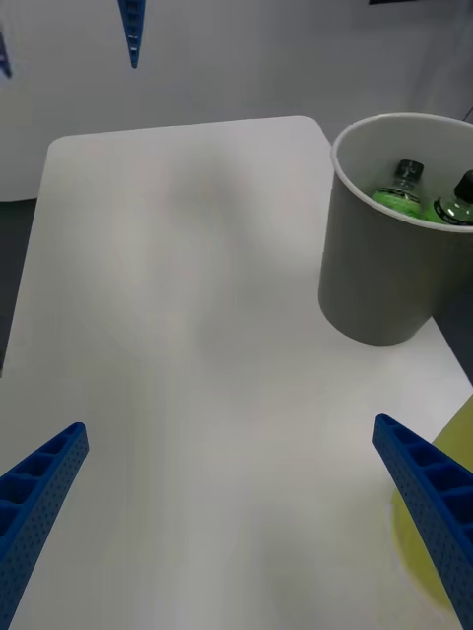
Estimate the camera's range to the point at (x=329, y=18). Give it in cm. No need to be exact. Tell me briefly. Maybe 148 cm.
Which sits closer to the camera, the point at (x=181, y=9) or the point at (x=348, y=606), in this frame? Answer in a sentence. Pretty sure it's the point at (x=348, y=606).
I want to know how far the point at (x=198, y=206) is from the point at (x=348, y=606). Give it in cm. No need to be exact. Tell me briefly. About 62 cm.
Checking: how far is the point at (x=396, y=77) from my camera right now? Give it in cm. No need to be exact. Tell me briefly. 173 cm or so.
